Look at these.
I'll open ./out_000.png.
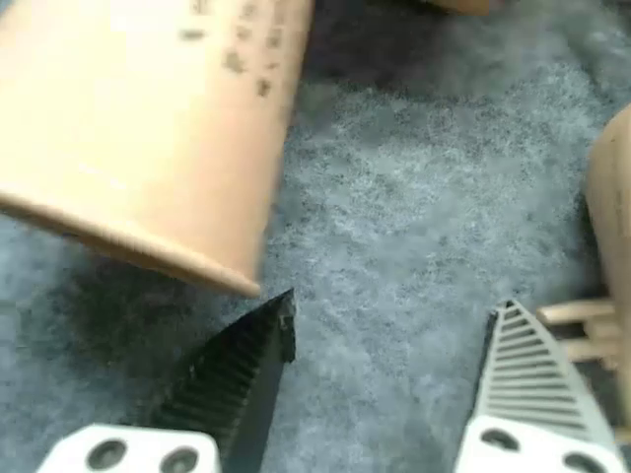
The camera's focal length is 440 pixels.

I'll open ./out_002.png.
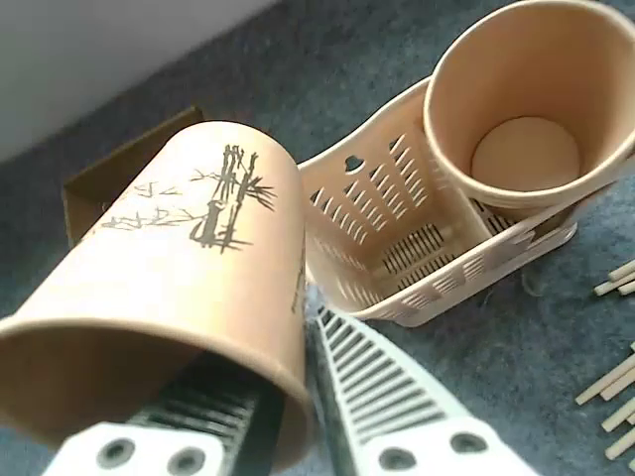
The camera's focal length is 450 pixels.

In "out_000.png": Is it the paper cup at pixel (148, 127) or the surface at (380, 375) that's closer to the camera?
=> paper cup at pixel (148, 127)
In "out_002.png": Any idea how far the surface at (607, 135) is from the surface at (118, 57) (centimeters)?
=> 43.1
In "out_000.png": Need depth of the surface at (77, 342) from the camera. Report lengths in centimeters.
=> 13.1
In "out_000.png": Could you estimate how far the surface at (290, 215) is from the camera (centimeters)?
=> 13.9
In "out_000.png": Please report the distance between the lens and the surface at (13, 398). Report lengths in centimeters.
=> 12.8
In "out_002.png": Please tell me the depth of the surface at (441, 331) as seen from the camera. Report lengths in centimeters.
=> 31.6
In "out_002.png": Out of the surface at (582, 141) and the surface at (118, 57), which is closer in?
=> surface at (582, 141)
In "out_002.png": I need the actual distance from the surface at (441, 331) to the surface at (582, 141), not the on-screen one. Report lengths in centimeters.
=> 15.6
